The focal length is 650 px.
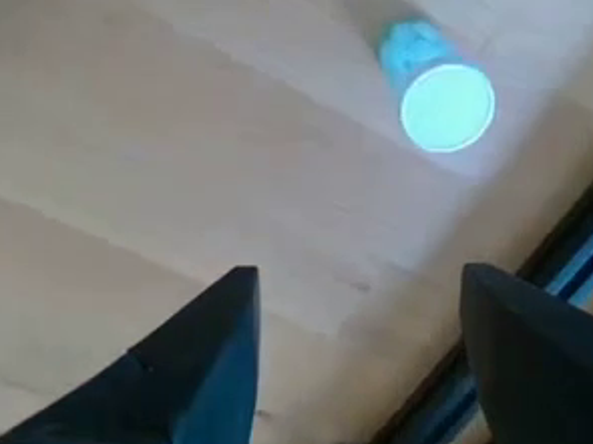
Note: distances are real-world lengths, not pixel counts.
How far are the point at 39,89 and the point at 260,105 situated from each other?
81mm

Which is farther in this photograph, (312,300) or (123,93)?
(312,300)

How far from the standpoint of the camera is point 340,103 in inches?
9.38

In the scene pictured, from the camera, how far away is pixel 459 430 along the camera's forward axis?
0.993ft

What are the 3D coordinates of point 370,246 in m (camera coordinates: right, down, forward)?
(0.031, 0.010, 0.270)

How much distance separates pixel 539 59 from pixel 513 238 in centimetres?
7.6

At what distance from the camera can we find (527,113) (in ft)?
0.793

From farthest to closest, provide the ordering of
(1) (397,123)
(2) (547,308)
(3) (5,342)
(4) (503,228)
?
(3) (5,342) > (4) (503,228) > (1) (397,123) > (2) (547,308)

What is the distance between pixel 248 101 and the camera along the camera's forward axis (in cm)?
23.7

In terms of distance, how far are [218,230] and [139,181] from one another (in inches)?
1.46

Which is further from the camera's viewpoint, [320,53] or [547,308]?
[320,53]

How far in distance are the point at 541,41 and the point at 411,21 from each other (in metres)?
0.049

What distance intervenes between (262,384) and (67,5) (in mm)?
187

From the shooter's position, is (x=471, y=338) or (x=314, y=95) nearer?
(x=471, y=338)

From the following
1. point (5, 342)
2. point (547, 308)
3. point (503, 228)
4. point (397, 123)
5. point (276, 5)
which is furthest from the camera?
point (5, 342)

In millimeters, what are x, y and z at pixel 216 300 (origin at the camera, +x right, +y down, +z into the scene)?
(-11, 11, 92)

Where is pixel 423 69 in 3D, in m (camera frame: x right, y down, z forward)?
(0.034, -0.042, 0.173)

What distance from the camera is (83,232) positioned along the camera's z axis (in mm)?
263

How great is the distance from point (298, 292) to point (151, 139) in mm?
91

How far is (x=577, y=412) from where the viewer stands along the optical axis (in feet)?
0.227

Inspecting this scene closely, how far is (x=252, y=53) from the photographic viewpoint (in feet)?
0.747

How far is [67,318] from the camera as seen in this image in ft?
0.936

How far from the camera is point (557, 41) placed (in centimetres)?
22.8
